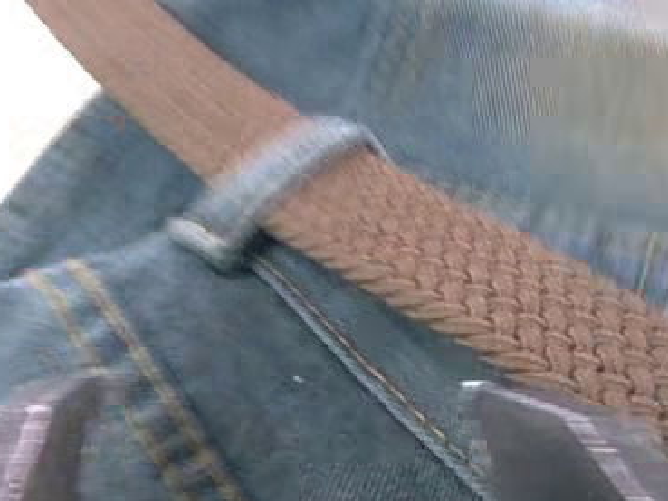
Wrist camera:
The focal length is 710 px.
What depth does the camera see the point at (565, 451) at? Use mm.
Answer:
Depth: 82 mm.
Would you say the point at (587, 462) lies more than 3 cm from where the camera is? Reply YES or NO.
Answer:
YES
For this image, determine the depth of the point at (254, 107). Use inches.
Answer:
It's roughly 7 in from the lens.
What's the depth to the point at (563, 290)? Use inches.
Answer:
5 in.
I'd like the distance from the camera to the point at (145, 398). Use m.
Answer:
The depth is 0.13 m.
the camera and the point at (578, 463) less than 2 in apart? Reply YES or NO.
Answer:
NO
